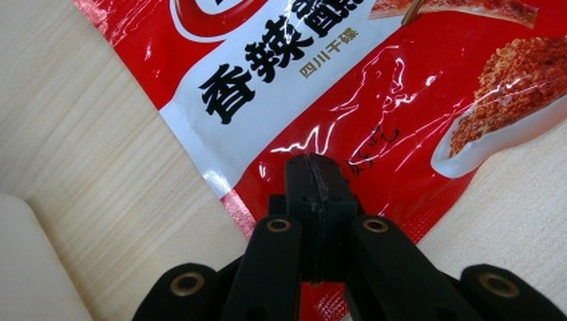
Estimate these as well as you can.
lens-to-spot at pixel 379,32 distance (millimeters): 95
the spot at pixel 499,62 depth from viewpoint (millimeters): 99
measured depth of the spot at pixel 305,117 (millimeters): 97
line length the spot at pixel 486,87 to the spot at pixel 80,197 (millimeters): 197
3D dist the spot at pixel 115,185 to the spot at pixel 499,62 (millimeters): 180
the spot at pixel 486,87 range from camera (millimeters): 98
